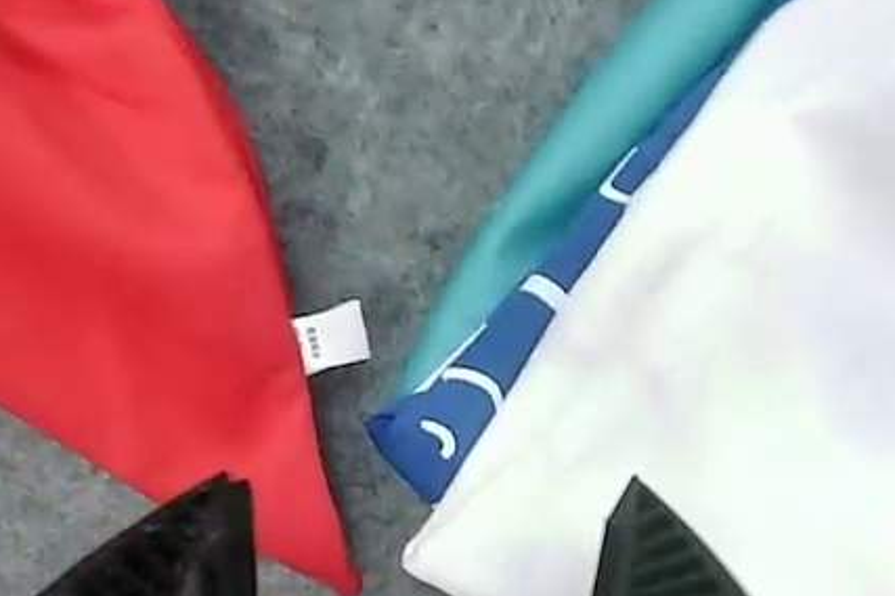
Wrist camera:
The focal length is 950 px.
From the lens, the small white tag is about 22.2 cm away.
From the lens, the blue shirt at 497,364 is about 20.3 cm away.
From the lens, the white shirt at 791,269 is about 18.8 cm away.
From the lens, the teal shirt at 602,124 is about 20.4 cm away.
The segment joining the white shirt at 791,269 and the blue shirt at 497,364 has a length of 5.9 cm.
